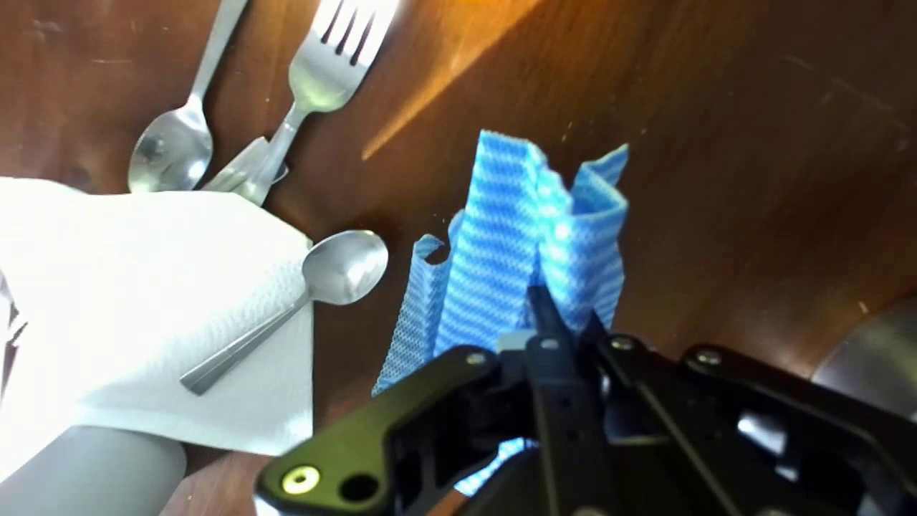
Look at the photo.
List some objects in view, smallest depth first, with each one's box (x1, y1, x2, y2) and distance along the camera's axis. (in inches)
1. metal fork: [239, 0, 398, 205], 8.4 in
2. metal spoon: [128, 0, 249, 193], 9.1 in
3. metal spoon: [180, 230, 388, 396], 9.8 in
4. white paper napkin: [0, 178, 312, 479], 10.7 in
5. gray cylindrical object: [0, 426, 186, 516], 10.8 in

